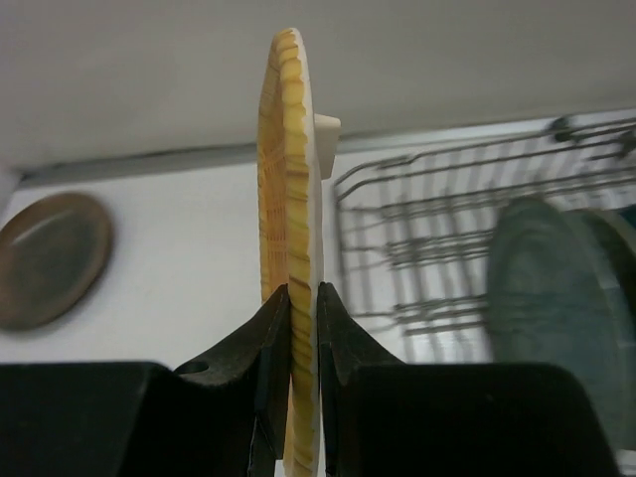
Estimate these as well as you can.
Prompt: Tell me if pixel (x=511, y=457) is farther away than pixel (x=133, y=276).
Response: no

Prompt: Find the depth of pixel (x=332, y=107).
Response: 59.5cm, roughly.

Prompt: How much distance separates the camera from pixel (x=527, y=309)?
Response: The camera is 36.2cm from pixel (x=527, y=309).

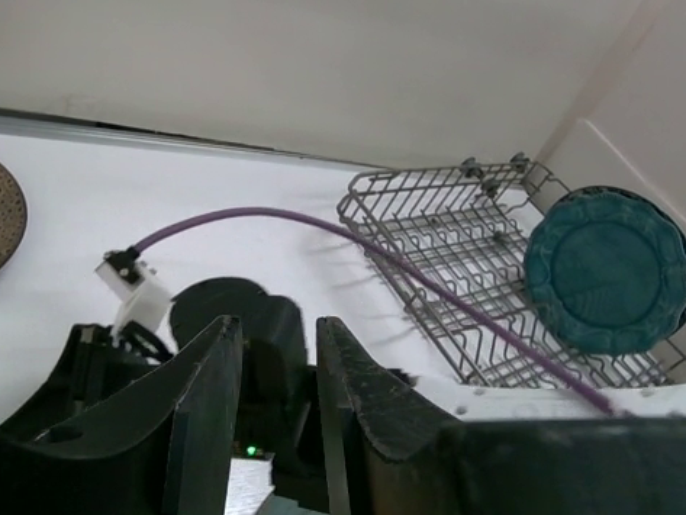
Prompt: Tell me if pixel (x=219, y=228) is farther away than pixel (x=189, y=324).
Response: yes

Prompt: Find the depth of pixel (x=240, y=83).
Response: 74.6cm, roughly.

Prompt: How much distance separates the camera from pixel (x=177, y=110)?
Response: The camera is 74.0cm from pixel (x=177, y=110).

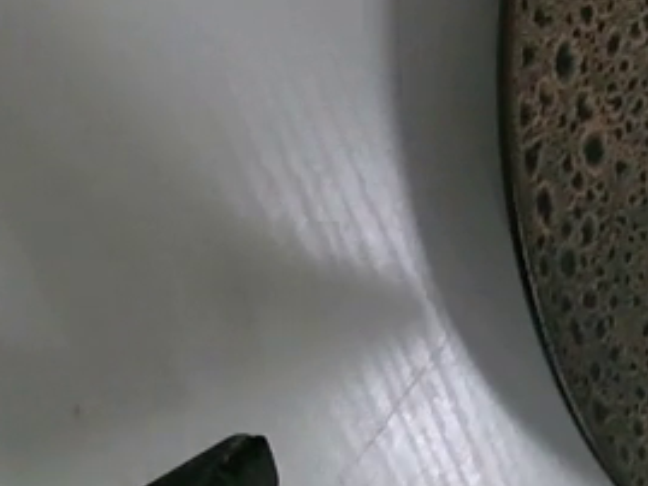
Prompt: Find the depth of pixel (x=637, y=150).
Response: 17.6cm, roughly.

Prompt: How much distance separates the camera from pixel (x=39, y=10)?
Response: The camera is 15.3cm from pixel (x=39, y=10).

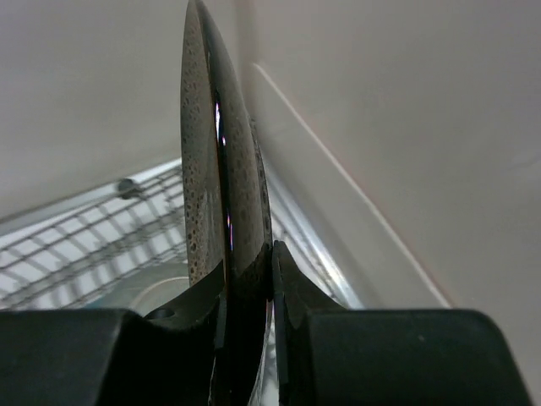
Prompt: Find the depth of pixel (x=110, y=60).
Response: 45.2cm, roughly.

Prompt: How much distance separates the camera from pixel (x=161, y=74)?
Response: The camera is 50.5cm from pixel (x=161, y=74).

